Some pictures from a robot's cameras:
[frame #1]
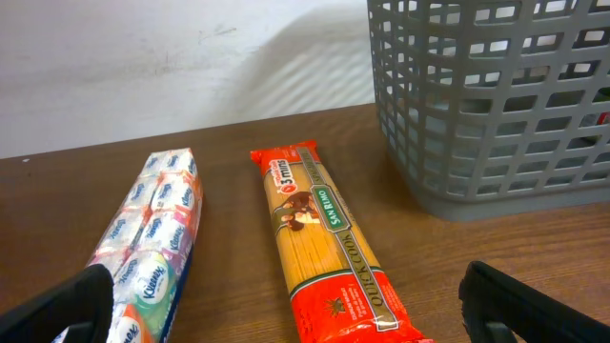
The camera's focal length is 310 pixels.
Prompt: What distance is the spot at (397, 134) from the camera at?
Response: 14.6 in

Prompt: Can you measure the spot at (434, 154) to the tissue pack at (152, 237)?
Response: 10.6 in

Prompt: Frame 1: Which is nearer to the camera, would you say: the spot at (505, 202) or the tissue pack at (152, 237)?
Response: The tissue pack at (152, 237)

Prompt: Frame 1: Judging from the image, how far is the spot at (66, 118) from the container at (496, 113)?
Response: 26.7 in

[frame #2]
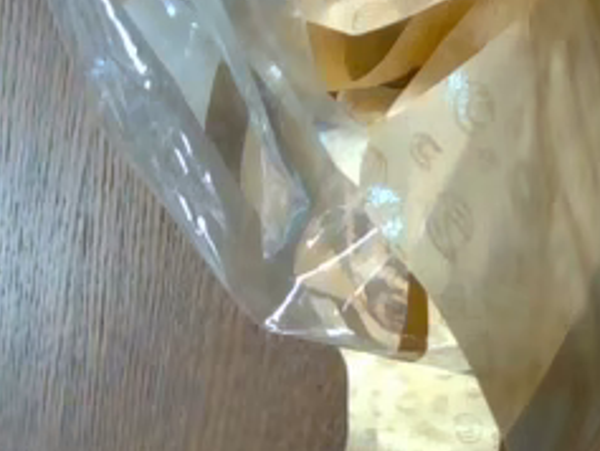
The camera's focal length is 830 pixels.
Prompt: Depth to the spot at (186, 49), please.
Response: 4.7 in

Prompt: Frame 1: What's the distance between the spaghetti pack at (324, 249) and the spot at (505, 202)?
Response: 7.9 in

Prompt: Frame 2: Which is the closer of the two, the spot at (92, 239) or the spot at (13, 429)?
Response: The spot at (92, 239)

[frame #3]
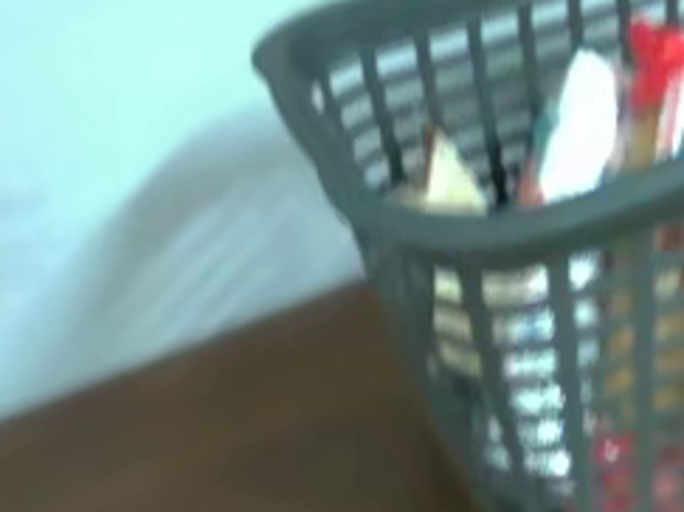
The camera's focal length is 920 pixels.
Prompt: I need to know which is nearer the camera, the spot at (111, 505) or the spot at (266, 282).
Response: The spot at (111, 505)

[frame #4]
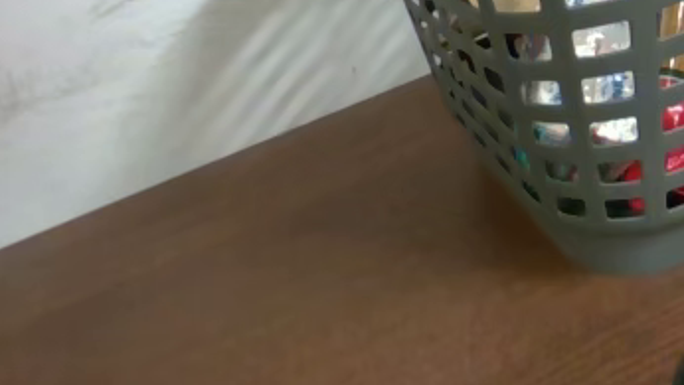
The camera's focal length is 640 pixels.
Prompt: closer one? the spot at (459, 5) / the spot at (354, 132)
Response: The spot at (459, 5)

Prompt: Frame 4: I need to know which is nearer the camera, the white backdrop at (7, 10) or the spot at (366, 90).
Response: The white backdrop at (7, 10)

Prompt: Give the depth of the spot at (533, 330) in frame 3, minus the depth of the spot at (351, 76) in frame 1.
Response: -8.8 in

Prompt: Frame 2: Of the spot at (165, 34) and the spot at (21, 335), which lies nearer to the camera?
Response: The spot at (165, 34)

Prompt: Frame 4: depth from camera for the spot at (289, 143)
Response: 24.1 in

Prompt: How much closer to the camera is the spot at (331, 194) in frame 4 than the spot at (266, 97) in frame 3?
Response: 7.6 in

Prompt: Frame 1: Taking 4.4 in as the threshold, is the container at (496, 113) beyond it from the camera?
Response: Yes

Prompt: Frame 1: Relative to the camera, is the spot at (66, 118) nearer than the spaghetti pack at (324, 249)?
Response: No

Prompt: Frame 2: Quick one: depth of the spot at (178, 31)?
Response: 4.6 in

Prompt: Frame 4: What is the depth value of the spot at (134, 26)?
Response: 22.2 in

